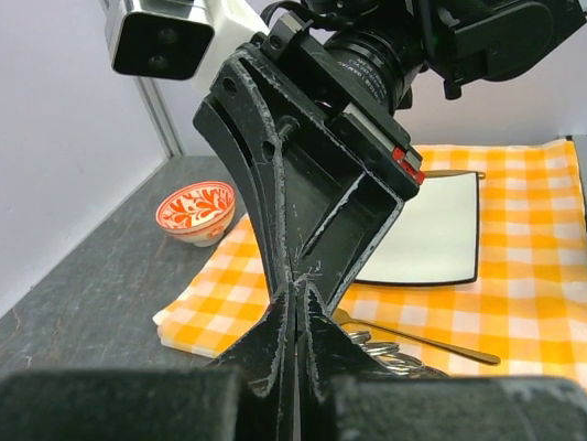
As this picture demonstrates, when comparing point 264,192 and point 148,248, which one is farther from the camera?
point 148,248

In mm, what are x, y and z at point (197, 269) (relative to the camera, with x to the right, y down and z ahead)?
(-129, 67, 585)

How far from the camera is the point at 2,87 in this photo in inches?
24.37

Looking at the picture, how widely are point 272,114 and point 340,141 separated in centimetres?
3.3

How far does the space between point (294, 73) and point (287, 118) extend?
0.91 inches

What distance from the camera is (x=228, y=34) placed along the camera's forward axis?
0.205 meters

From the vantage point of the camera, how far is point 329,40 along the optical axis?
0.742 ft

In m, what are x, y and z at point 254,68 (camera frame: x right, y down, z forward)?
(-0.016, -0.064, 0.186)

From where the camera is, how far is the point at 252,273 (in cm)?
54.9

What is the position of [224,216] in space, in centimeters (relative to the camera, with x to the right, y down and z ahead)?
(-9.4, -0.5, 58.7)

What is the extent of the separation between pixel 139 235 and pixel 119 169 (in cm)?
19.1

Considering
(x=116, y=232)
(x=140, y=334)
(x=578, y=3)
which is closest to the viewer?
(x=578, y=3)

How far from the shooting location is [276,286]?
173 mm

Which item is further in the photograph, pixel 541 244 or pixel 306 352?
pixel 541 244

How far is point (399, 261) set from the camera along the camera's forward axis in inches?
19.41

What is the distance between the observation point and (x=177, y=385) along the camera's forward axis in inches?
1.29

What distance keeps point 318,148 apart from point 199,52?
3.03 inches

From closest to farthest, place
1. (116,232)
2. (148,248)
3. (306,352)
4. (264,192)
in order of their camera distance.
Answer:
1. (306,352)
2. (264,192)
3. (148,248)
4. (116,232)

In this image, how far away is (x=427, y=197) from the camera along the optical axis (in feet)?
1.906

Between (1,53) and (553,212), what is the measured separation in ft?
2.509

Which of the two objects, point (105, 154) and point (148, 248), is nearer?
point (148, 248)

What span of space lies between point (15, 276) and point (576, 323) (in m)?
0.717

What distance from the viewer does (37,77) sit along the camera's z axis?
2.185ft
